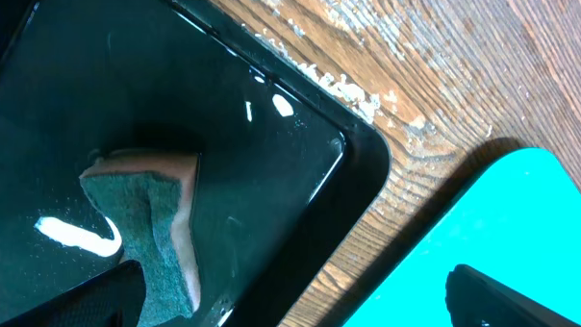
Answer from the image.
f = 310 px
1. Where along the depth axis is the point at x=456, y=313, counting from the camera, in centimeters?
The point at x=456, y=313 appears at a camera distance of 8.9 centimeters.
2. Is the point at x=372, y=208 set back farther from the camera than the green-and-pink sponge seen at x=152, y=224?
yep
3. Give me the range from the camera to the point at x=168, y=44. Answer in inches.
The point at x=168, y=44 appears at a camera distance of 6.1 inches.
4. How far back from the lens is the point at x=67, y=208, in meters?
Looking through the camera, the point at x=67, y=208 is about 0.168 meters away.
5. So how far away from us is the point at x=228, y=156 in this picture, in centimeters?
Measured from the camera, the point at x=228, y=156 is 18.2 centimeters away.
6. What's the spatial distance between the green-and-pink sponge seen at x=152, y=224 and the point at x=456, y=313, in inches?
The straight-line distance between the green-and-pink sponge seen at x=152, y=224 and the point at x=456, y=313 is 5.3 inches.
